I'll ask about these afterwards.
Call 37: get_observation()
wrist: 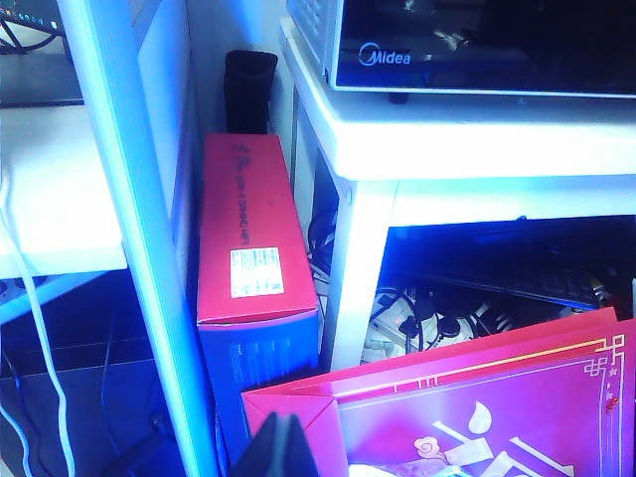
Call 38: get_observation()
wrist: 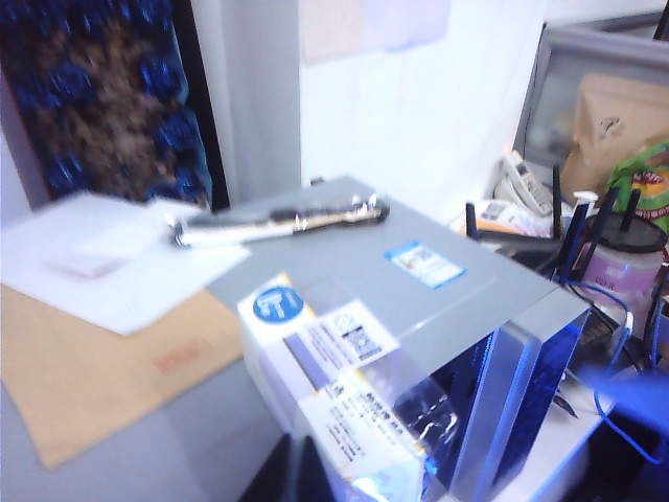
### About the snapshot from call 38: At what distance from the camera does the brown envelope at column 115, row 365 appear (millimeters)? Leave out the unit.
315

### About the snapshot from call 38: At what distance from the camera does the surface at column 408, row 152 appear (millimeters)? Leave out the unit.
831

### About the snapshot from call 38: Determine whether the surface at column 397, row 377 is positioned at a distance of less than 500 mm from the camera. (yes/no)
yes

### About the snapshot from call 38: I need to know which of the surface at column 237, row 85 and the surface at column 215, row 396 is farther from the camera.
surface at column 237, row 85

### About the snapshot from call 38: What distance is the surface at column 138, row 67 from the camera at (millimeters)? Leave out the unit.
571

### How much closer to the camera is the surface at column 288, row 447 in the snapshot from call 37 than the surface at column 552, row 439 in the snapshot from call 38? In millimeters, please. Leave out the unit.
510

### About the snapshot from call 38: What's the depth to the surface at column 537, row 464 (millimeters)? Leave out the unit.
559

